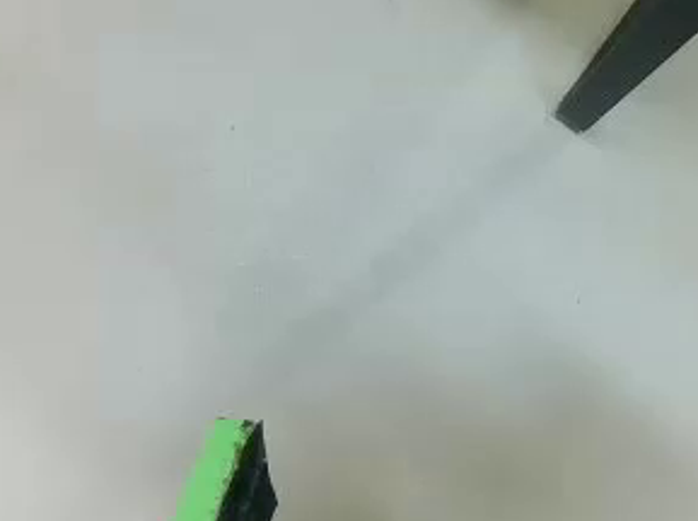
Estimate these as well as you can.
Input: how far the surface at (32, 454) from the surface at (547, 387)
(in inches) Just the number.
Output: 6.4
Input: Give the depth of the surface at (452, 423) relative to the camera. (in inches) Just the number.
Output: 10.0
Input: Judge whether the surface at (679, 177) lies more than 5 inches away from the camera. True or false?
Output: true
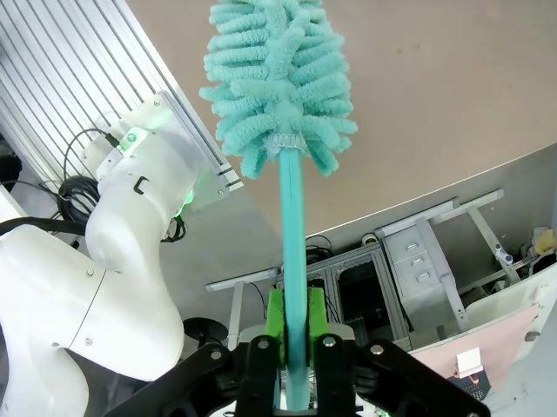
Input: how far the surface at (235, 15) from the surface at (229, 37)
(in inches) Just the number.
Output: 0.6
Input: Give the depth of the surface at (235, 15) relative to the camera. (in inches) Just the number.
Output: 5.2
Input: Judge whether the surface at (504, 172) lies more than 30 inches away from the camera. True or false?
Output: true
